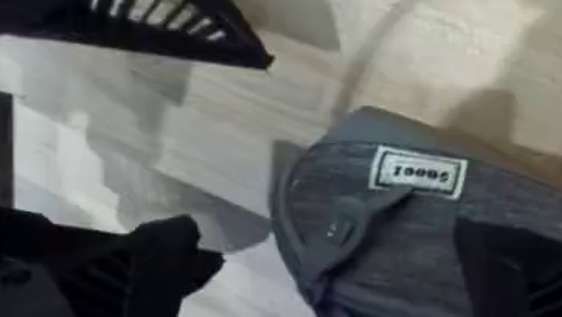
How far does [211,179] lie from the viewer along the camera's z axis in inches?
12.39

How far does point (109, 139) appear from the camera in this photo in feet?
1.100

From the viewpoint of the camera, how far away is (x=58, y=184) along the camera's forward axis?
35.8cm

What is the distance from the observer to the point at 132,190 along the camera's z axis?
0.337 meters

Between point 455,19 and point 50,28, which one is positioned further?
point 455,19

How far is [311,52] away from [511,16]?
92 millimetres

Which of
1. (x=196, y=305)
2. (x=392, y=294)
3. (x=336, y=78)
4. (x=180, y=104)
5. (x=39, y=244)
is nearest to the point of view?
(x=392, y=294)

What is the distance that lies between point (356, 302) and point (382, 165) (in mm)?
64

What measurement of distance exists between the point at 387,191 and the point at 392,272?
0.039m

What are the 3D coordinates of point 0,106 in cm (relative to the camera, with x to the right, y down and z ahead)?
(-11.3, -2.1, 24.0)

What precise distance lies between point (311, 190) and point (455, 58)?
90 millimetres

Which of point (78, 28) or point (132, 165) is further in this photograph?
point (132, 165)

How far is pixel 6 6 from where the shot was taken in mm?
177

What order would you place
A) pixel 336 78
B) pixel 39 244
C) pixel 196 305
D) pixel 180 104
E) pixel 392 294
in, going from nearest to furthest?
pixel 392 294
pixel 39 244
pixel 336 78
pixel 180 104
pixel 196 305

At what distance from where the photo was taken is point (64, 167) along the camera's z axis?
1.158ft

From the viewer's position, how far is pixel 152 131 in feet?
1.056

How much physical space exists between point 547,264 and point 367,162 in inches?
3.94

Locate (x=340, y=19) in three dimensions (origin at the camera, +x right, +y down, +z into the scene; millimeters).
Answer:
(28, -65, 268)

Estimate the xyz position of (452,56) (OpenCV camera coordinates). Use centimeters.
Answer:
(7.7, -4.5, 25.1)

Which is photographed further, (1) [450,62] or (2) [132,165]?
(2) [132,165]

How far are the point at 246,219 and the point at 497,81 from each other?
0.148 meters

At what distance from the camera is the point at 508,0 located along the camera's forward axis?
238 mm

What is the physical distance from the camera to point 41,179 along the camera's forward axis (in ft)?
1.189
